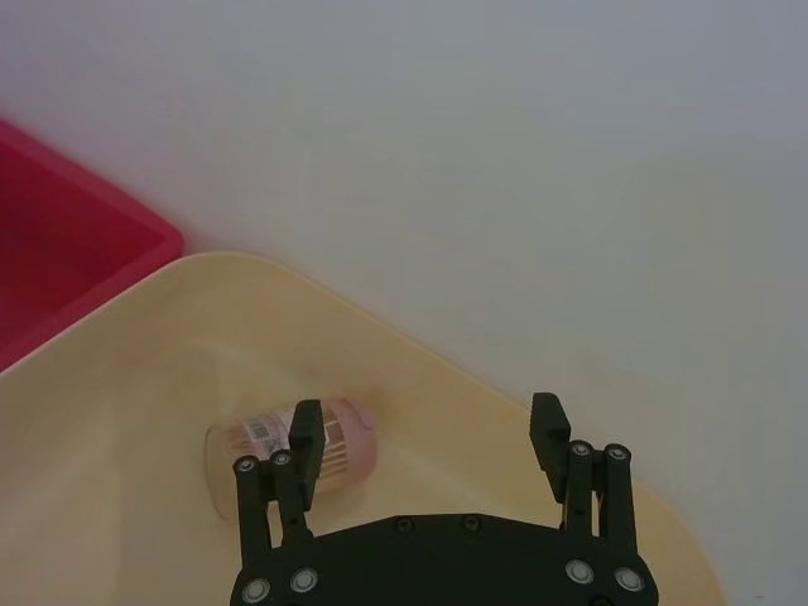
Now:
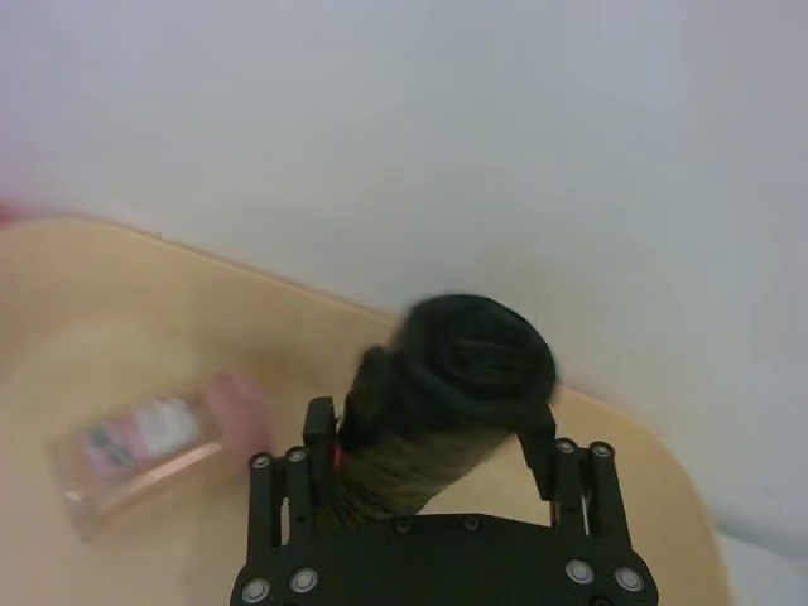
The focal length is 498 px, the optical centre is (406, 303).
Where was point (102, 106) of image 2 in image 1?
[318, 175]
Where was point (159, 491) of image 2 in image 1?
hidden
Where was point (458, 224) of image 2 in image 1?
[568, 312]
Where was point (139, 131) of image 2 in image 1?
[339, 198]
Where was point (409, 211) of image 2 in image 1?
[533, 296]
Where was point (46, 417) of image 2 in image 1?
[189, 405]
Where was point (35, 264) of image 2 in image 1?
[214, 279]
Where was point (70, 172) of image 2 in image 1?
[260, 214]
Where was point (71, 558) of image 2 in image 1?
[204, 527]
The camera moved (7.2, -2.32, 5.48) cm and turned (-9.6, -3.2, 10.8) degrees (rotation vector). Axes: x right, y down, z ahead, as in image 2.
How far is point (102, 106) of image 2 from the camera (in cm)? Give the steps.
Match in image 1: (318, 175)
Lens distortion: small
Without the rotation = (318, 175) rotated by (9.6, 3.2, -10.8) degrees = (311, 101)
Shift in x = 311 − 102 = 209 px
Pixels from centre = 311 − 406 = -95 px
Depth = (focal length × move right − pixels from centre × move ahead) ÷ shift = (498 × 7.2 − (-95) × 5.48) ÷ 209 = (3585.6 − (-520.6)) ÷ 209 = 4106.2 ÷ 209 = 19.6 cm
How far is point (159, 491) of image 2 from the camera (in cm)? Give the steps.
Match in image 1: hidden, so can't triangulate
Estimated depth ≈ 21.1 cm
